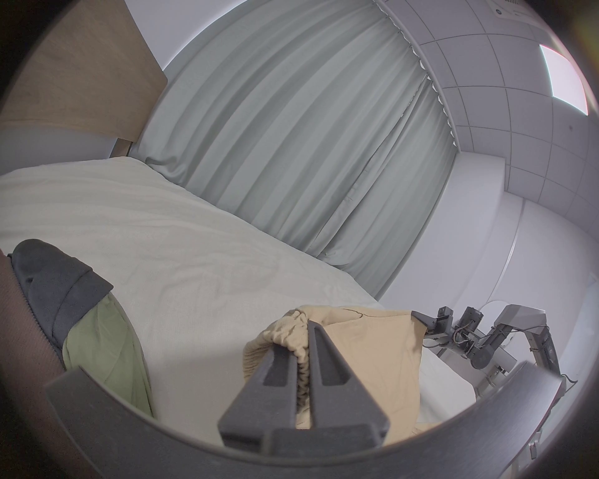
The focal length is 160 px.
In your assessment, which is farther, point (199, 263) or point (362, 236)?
point (362, 236)

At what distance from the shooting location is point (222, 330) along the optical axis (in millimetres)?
222

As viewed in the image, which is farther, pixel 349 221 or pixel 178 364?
pixel 349 221

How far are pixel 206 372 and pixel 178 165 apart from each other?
39.66 inches

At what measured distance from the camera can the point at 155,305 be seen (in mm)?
173

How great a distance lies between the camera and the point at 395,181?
4.437 ft

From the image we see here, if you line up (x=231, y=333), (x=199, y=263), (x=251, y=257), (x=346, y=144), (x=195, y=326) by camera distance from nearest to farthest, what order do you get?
(x=195, y=326)
(x=231, y=333)
(x=199, y=263)
(x=251, y=257)
(x=346, y=144)

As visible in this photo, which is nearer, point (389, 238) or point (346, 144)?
point (346, 144)

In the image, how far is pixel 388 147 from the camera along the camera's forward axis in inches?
45.07

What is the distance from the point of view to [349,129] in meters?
1.007

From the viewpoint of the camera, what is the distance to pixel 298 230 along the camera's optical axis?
123.1 centimetres

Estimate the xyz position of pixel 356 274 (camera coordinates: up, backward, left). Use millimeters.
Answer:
(-379, -1687, -620)

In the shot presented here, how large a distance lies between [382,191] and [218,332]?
1.541 metres

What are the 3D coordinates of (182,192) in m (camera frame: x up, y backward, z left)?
(0.238, -0.685, 0.584)

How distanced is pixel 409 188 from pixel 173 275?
1.950 m

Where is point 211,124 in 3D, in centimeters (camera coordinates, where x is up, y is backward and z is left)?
(64.7, -72.1, 49.6)

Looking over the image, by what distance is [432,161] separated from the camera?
1466 mm

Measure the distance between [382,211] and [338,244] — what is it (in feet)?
1.832

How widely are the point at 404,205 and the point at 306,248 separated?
3.907ft

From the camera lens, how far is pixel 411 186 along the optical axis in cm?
146.4

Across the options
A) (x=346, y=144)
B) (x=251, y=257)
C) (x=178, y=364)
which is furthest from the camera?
(x=346, y=144)

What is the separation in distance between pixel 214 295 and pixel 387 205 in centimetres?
160.8

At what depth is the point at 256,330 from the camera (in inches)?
10.51
